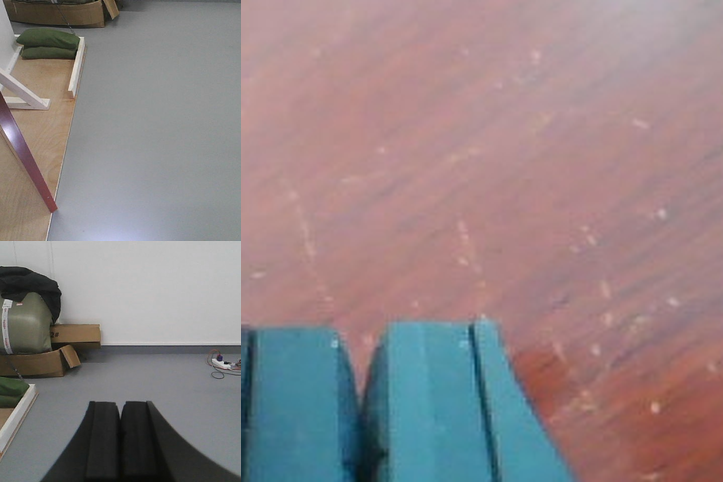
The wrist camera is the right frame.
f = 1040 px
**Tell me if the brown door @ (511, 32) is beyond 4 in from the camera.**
Yes

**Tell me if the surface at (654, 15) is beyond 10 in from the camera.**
No

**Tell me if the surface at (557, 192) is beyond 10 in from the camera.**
No

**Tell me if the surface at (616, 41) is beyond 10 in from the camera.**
No

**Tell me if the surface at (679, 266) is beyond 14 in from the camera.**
No

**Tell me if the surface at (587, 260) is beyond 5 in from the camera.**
Yes

